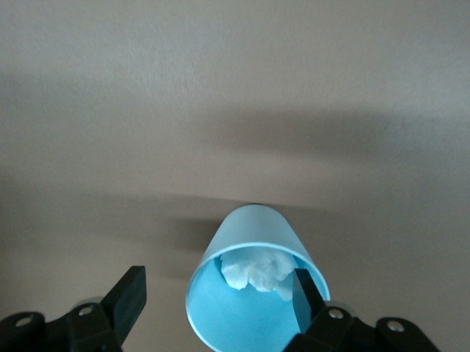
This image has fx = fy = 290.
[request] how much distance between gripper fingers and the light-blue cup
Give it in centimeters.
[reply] 4.2
